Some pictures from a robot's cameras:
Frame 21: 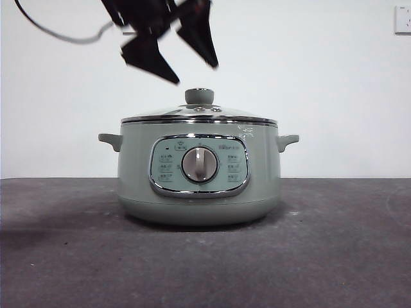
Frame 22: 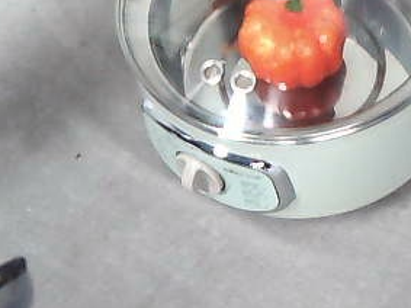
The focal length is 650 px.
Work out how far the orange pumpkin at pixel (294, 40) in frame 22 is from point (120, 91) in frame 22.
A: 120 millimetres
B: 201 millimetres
B
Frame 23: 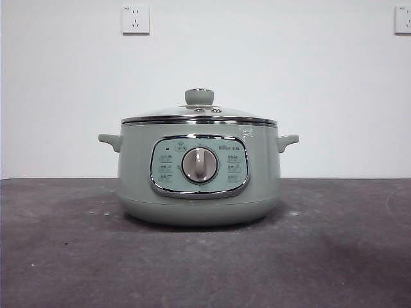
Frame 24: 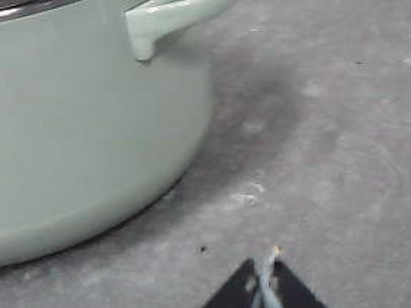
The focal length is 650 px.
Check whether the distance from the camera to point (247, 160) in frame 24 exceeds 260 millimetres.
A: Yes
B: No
A
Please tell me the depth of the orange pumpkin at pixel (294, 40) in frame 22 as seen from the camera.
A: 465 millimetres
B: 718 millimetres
A
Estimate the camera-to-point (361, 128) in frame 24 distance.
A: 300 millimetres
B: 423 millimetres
B
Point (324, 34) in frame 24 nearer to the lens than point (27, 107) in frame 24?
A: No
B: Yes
A
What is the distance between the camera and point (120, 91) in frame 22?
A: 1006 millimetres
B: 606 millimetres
B
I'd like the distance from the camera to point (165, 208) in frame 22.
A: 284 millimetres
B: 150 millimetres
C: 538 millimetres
C
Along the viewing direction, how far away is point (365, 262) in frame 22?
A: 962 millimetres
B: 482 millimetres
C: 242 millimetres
B
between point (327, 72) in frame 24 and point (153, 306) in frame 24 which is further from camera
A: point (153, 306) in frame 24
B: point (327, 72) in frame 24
B
